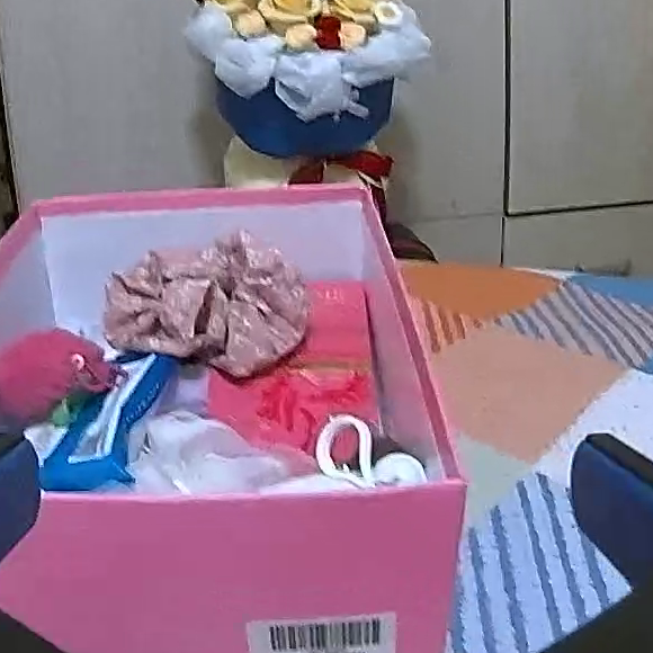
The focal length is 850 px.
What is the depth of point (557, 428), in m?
0.447
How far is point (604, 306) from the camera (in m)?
0.613
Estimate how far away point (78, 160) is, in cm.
113.5
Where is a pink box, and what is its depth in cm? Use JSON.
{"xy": [311, 571], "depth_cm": 24.8}
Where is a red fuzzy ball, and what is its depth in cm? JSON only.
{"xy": [41, 370], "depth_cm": 38.6}
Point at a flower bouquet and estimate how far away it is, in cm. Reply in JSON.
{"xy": [305, 47], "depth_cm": 85.2}
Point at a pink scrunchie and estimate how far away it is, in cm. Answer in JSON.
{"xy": [209, 295], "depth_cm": 44.0}
